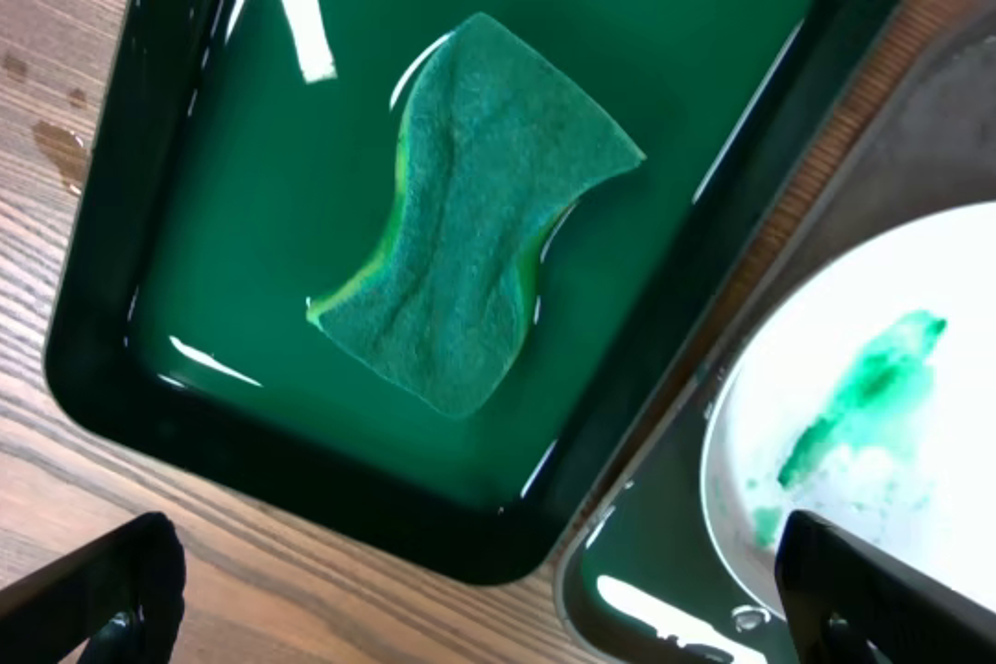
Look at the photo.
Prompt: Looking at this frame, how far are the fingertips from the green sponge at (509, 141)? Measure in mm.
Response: 122mm

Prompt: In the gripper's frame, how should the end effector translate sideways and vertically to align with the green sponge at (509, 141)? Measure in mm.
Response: 9mm right; 45mm up

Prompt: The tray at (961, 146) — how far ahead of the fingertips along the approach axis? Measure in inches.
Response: 5.5in

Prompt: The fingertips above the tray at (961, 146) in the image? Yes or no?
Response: No

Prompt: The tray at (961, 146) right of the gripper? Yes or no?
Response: Yes

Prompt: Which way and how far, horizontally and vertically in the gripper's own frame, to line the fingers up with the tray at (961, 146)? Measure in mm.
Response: 165mm right; 40mm up

